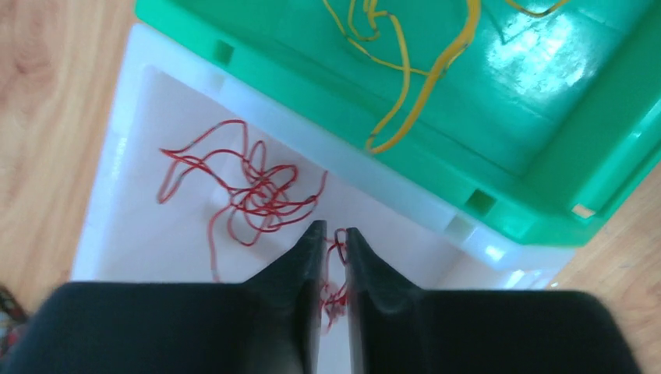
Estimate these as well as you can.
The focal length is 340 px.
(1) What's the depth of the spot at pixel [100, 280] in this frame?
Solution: About 15.1 centimeters.
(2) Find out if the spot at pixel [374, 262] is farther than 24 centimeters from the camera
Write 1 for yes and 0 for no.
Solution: 0
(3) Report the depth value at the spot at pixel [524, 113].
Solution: About 15.4 centimeters.
